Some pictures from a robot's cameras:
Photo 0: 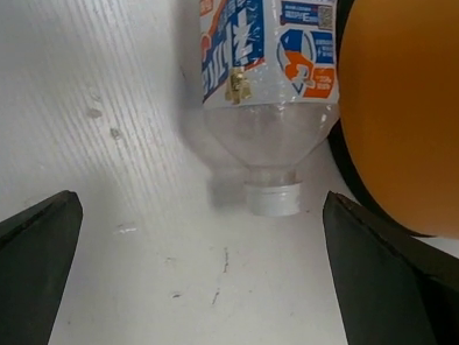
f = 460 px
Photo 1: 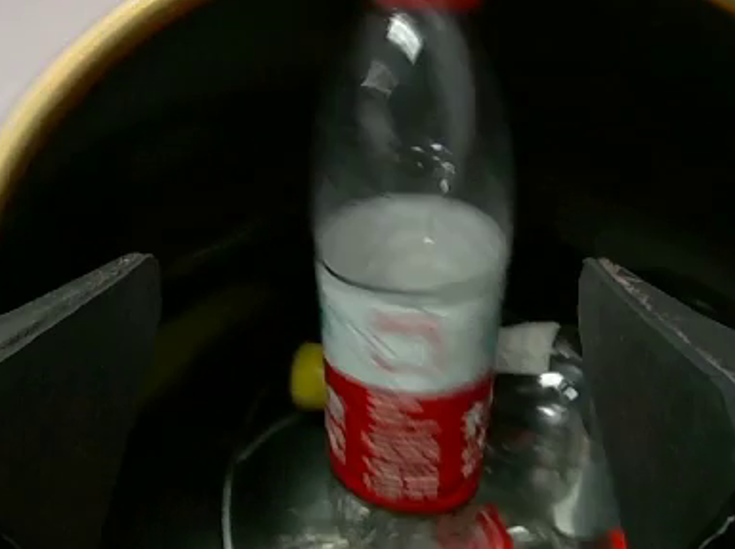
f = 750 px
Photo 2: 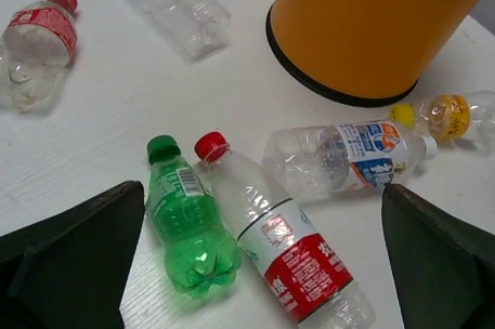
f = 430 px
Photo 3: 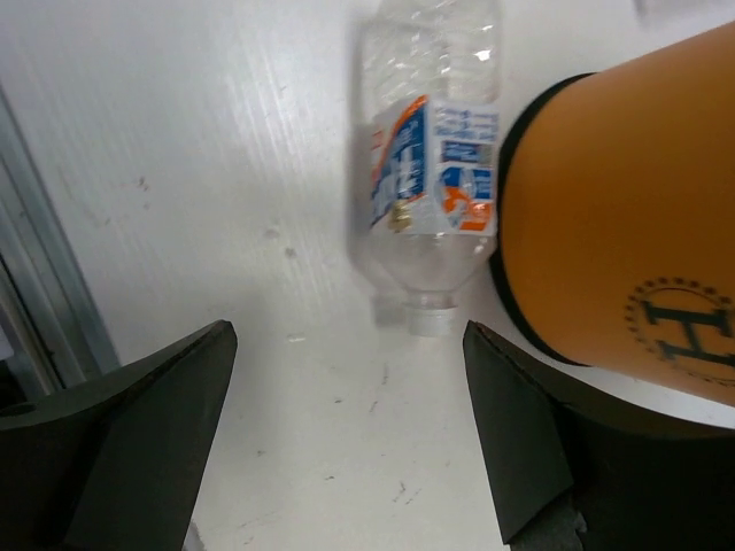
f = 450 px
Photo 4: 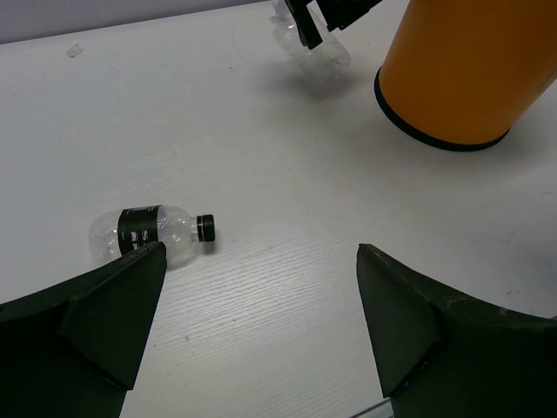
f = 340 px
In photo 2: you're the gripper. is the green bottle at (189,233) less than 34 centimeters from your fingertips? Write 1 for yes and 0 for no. 1
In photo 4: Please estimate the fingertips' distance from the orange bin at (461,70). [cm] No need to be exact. Approximately 41 centimeters.
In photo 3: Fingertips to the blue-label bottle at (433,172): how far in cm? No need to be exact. About 12 centimeters.
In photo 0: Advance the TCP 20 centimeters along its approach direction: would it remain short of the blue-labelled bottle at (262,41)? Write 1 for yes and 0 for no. 0
